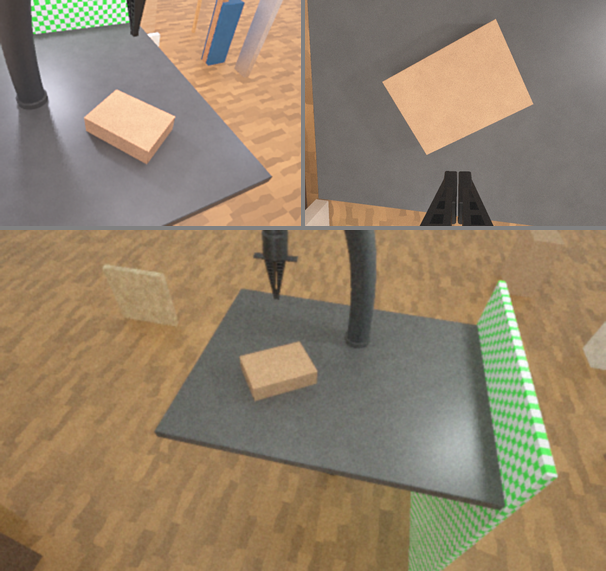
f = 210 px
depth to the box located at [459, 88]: 34.8 centimeters
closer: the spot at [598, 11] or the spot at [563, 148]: the spot at [598, 11]
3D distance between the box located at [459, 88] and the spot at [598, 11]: 27.0 centimeters
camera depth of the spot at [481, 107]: 35.5 centimeters
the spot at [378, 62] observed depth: 39.5 centimeters
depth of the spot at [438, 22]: 37.3 centimeters
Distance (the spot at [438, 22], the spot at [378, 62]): 13.1 centimeters
